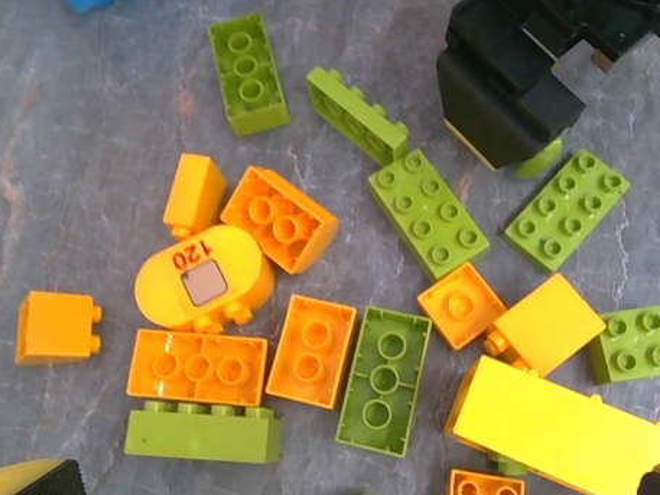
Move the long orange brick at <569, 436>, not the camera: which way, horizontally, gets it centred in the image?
left
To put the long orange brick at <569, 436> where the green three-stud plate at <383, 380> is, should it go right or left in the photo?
left
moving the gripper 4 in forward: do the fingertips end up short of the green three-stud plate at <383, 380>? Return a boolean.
true
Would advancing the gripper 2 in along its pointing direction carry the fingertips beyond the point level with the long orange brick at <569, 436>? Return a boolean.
false
